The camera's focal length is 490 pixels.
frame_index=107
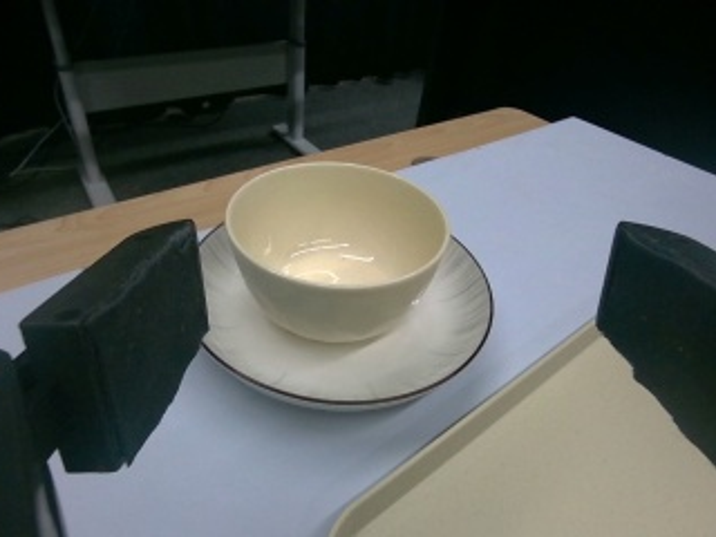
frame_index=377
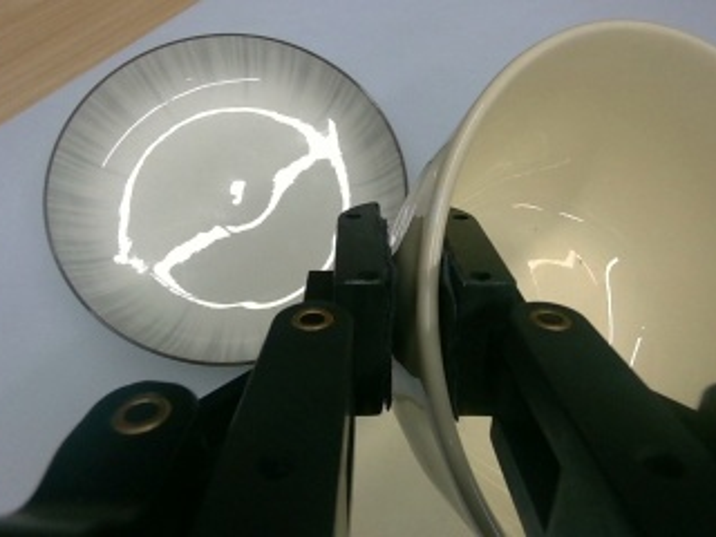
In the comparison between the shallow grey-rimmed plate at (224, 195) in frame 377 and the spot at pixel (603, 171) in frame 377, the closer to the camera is the spot at pixel (603, 171) in frame 377.
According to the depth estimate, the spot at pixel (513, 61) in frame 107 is 47.7 inches from the camera.
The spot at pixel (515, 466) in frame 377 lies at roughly 2.9 inches from the camera.
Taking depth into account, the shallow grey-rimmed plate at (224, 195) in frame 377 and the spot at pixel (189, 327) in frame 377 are 3.0 inches apart.
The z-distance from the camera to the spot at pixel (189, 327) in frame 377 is 9.7 inches.
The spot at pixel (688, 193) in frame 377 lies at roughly 5.9 inches from the camera.
